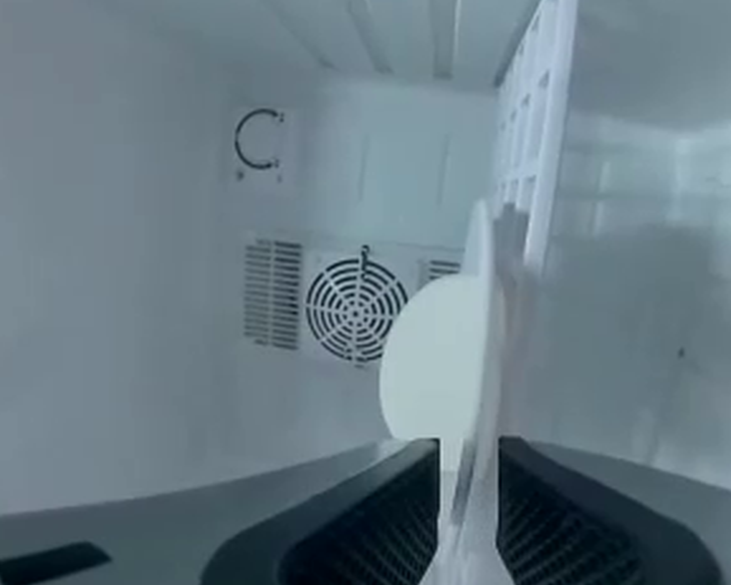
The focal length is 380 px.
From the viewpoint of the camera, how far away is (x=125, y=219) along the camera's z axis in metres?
0.232

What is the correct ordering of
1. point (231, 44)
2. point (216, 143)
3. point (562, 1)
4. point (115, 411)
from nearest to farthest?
point (562, 1) < point (231, 44) < point (115, 411) < point (216, 143)

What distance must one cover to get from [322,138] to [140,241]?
0.146 metres

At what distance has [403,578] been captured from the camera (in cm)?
8.9

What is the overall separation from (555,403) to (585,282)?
107 mm

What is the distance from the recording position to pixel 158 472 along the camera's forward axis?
289 mm

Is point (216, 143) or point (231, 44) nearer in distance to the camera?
point (231, 44)

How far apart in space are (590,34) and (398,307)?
0.218 m

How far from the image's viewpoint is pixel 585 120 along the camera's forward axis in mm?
232

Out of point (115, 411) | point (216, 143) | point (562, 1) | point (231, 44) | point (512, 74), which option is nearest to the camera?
point (562, 1)

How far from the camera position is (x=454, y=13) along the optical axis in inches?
5.65

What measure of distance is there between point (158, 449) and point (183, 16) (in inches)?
11.61

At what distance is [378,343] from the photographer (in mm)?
303

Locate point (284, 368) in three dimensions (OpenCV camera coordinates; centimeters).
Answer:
(-6.9, 6.4, 33.2)

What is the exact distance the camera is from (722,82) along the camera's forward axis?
0.408ft

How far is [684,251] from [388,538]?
0.284 metres

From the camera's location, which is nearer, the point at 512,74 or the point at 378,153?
the point at 512,74

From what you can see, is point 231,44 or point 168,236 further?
point 168,236

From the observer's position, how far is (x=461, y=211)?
0.269 meters

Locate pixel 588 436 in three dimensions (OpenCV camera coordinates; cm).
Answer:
(18.8, 13.2, 28.9)

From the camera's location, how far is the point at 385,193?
0.278m

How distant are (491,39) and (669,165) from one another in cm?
18.6

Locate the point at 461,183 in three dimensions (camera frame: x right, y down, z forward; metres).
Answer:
(0.068, -0.079, 0.264)
